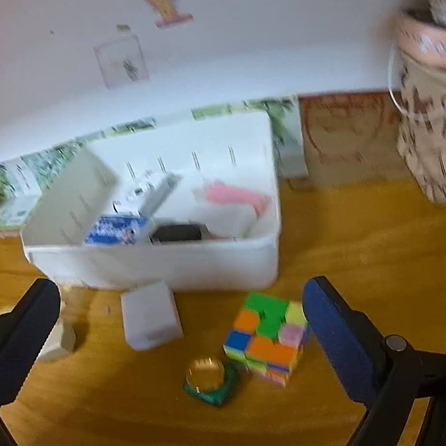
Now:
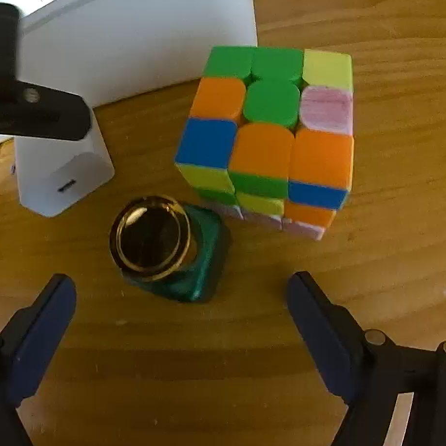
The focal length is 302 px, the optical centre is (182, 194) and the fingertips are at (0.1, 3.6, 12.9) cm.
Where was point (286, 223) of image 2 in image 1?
[267, 377]
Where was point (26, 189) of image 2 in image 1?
[129, 333]
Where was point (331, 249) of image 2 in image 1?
[289, 391]
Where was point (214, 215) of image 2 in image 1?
[233, 367]
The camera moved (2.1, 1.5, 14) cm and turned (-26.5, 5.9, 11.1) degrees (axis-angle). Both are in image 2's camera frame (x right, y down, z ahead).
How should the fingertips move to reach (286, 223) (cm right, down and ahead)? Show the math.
Same point in image 1: (267, 377)
Lens distortion: too large to triangulate
Depth by eye ≈ 11.7 cm
Right of the camera ≈ 4.2 cm
Down from the camera ≈ 1.2 cm
From the fingertips = (right, down, depth) - fingertips = (4.2, 1.2, 11.7) - (0.1, 3.6, 12.9) = (4.1, -2.4, -1.2) cm
Would closing now pinch that exact spot? no
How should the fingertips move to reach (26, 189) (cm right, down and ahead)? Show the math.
Same point in image 1: (129, 333)
Lens distortion: too large to triangulate
Depth by eye ≈ 14.8 cm
Right of the camera ≈ -8.5 cm
Down from the camera ≈ -0.3 cm
From the fingertips = (right, down, depth) - fingertips = (-8.5, -0.3, 14.8) - (0.1, 3.6, 12.9) = (-8.6, -3.9, 1.9) cm
Would closing now pinch that exact spot? no
